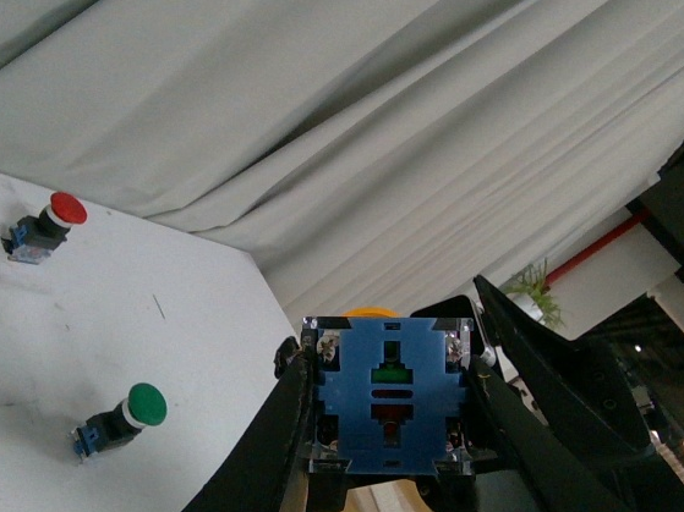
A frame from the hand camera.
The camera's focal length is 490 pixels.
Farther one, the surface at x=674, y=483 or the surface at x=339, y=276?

the surface at x=339, y=276

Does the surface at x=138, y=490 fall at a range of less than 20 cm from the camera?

no

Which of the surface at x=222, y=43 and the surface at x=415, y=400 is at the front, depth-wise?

the surface at x=415, y=400

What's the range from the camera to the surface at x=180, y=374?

57.3 cm

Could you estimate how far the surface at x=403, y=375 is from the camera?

9.4 cm

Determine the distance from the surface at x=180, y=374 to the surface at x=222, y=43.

37.4 cm

